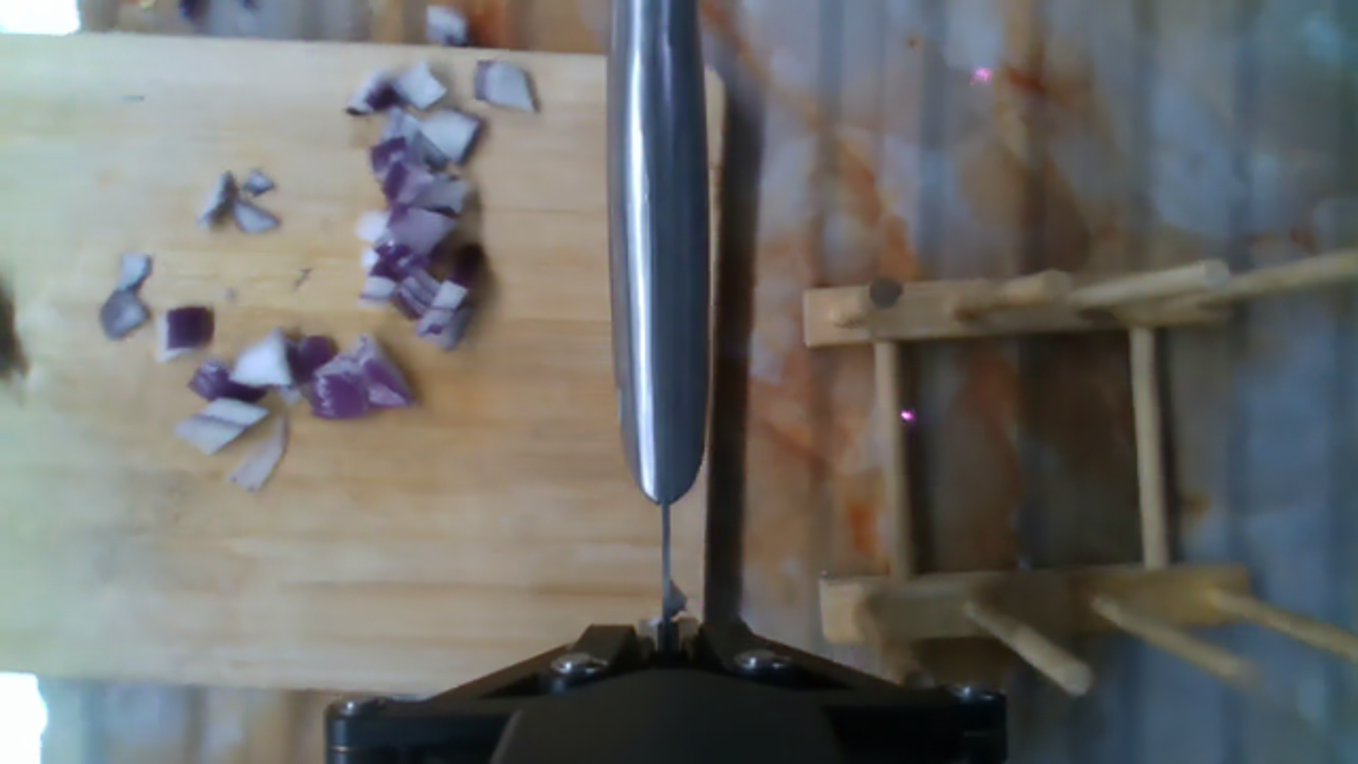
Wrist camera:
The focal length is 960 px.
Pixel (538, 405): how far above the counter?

approx. 1.5 cm

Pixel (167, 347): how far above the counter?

approx. 1.8 cm

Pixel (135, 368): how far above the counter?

approx. 1.7 cm

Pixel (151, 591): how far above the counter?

approx. 1.6 cm

